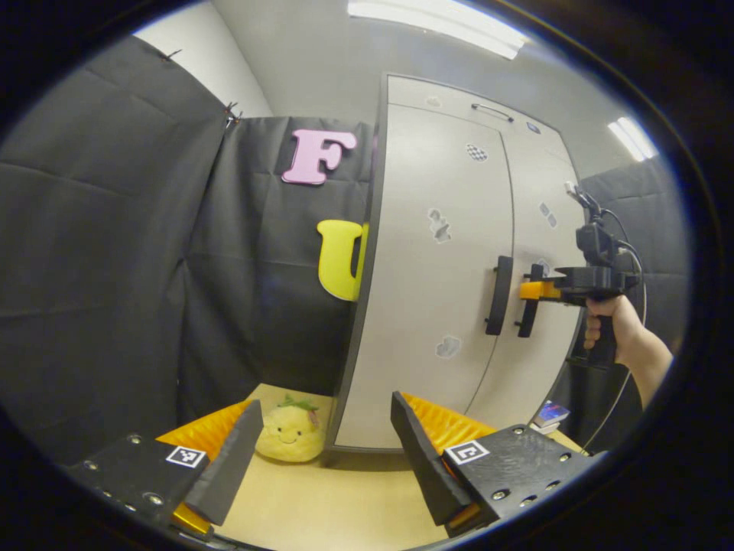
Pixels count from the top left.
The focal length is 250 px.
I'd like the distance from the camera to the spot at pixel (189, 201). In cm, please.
That's 70.7 cm.

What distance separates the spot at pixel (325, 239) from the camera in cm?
86.9 cm, roughly.

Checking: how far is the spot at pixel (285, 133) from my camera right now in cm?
I'd estimate 88.1 cm.

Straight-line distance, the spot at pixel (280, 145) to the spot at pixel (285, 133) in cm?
Around 8.6 cm.

